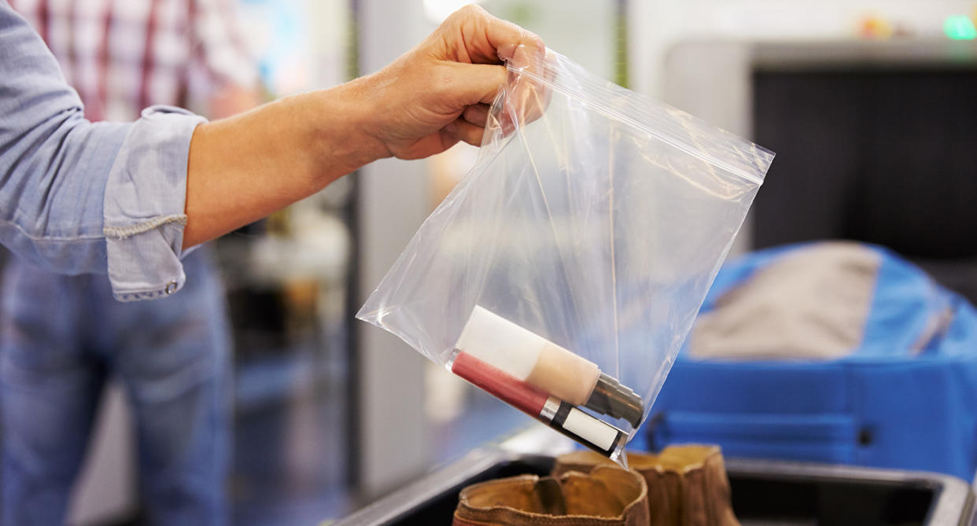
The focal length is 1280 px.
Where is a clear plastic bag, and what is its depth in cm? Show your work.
Position in the image: (573, 251)
Edges: (473, 383), (676, 110)
Span in pixels = sqrt((676 - 473)^2 + (383 - 110)^2) = 340 px
Physical span ≈ 20.0 cm
Distance from the camera = focal length * physical span / span in pixels = 1280 * 20.0 / 340 = 75.3 cm
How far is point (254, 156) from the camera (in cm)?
82.3
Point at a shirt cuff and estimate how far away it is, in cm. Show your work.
Position in the image: (149, 205)
Edges: (136, 299), (161, 108)
Span in pixels = sqrt((161 - 136)^2 + (299 - 108)^2) = 193 px
Physical span ≈ 12.0 cm
Distance from the camera = focal length * physical span / span in pixels = 1280 * 12.0 / 193 = 79.6 cm
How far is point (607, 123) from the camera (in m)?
0.767
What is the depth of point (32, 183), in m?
0.790
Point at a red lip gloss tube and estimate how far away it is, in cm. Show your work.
Position in the image: (540, 405)
Edges: (452, 358), (622, 448)
Span in pixels = sqrt((622 - 452)^2 + (448 - 358)^2) = 192 px
Physical span ≈ 10.6 cm
Distance from the camera = focal length * physical span / span in pixels = 1280 * 10.6 / 192 = 70.7 cm
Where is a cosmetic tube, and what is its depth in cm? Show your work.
Position in the image: (546, 366)
Edges: (466, 325), (642, 413)
Span in pixels = sqrt((642 - 466)^2 + (413 - 325)^2) = 197 px
Physical span ≈ 10.9 cm
Distance from the camera = focal length * physical span / span in pixels = 1280 * 10.9 / 197 = 70.8 cm
